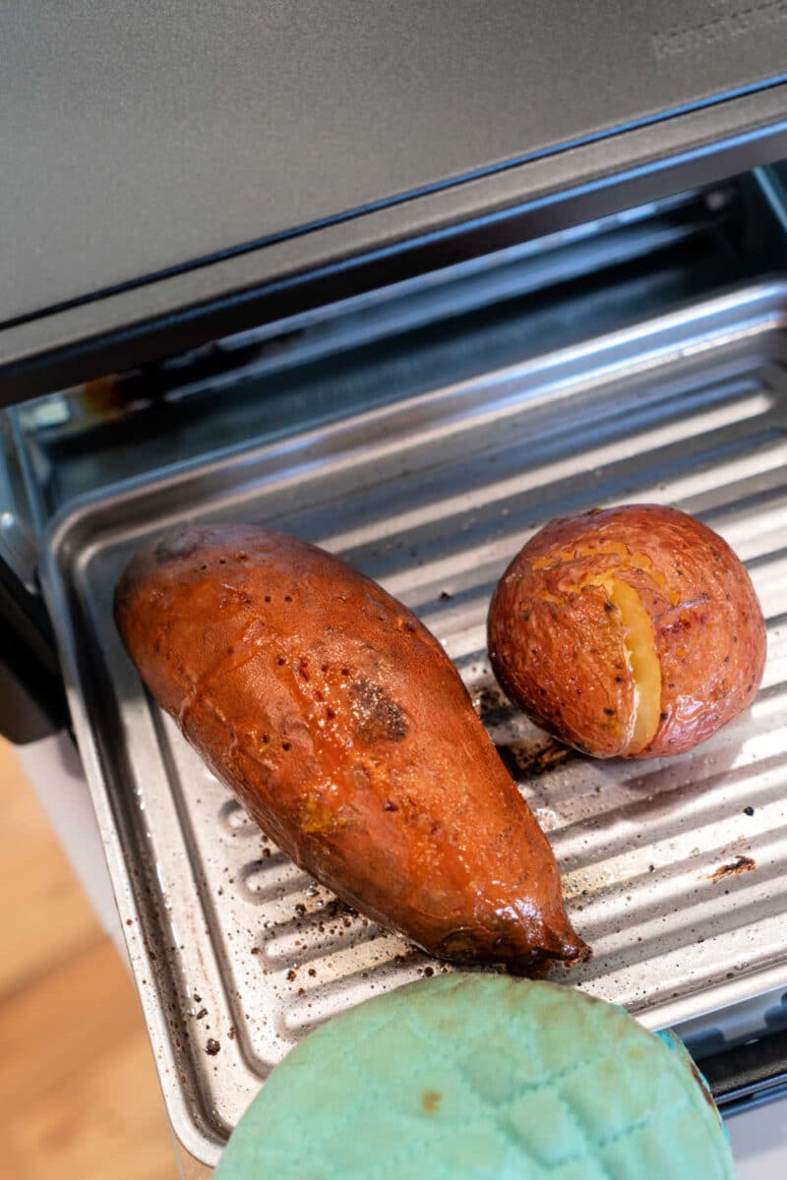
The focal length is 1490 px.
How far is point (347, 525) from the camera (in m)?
0.475
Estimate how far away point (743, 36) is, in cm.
34.7
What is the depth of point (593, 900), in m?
0.416
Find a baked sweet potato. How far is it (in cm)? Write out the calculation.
Location: (346, 738)
Edges: (158, 544), (562, 958)
Size in the image = √((562 − 158)² + (958 − 544)²) = 578 px
Real size ≈ 15.0 cm
Distance = focal length × real size ÷ size in the image = 1490 × 15.0 ÷ 578 = 38.7 cm
